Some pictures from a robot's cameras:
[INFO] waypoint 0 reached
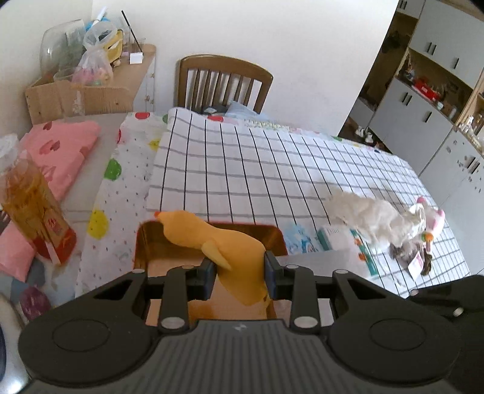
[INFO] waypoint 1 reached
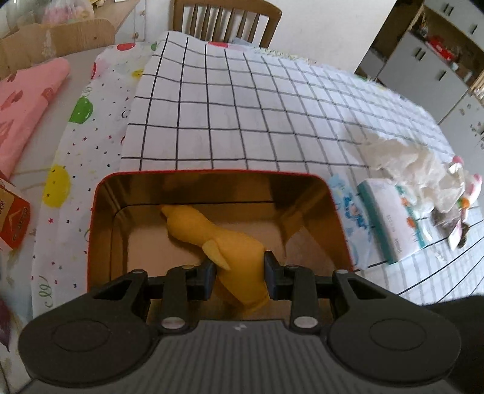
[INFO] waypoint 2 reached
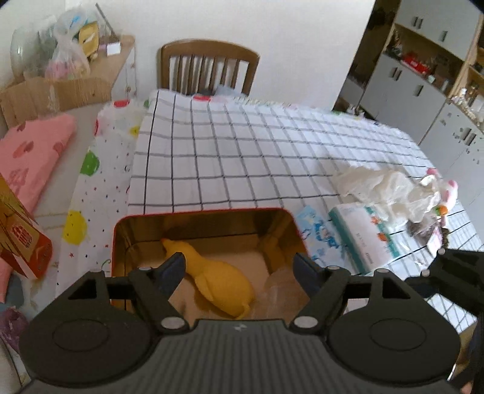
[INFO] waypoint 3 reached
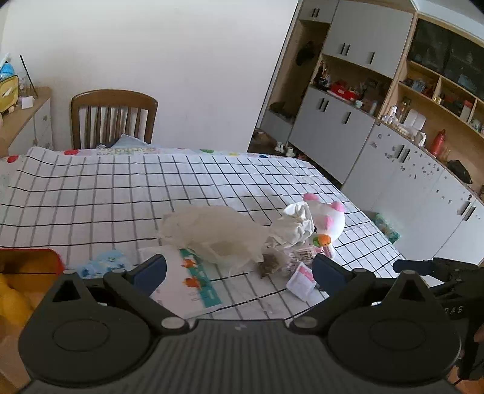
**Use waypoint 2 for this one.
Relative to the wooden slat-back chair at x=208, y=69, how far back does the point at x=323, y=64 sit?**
The point at x=323, y=64 is 15.7 cm farther back.

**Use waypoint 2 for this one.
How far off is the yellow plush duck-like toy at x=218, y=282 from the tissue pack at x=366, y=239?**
22.1 cm or so.

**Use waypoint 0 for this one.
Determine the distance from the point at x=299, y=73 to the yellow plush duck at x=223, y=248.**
They're about 129.0 cm apart.

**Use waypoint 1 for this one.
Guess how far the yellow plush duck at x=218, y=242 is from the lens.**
Looks like 14.6 cm.

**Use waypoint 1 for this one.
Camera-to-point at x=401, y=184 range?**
The point at x=401, y=184 sits about 26.6 cm away.

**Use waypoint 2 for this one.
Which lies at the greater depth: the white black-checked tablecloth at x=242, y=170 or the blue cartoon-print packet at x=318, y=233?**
It would be the white black-checked tablecloth.

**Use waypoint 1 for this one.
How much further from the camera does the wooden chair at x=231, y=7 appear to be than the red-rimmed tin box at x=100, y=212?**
By about 55.5 cm.

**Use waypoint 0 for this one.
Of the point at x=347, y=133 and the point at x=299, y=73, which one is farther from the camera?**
I think the point at x=347, y=133.

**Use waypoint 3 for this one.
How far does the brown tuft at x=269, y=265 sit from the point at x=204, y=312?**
~13.1 cm

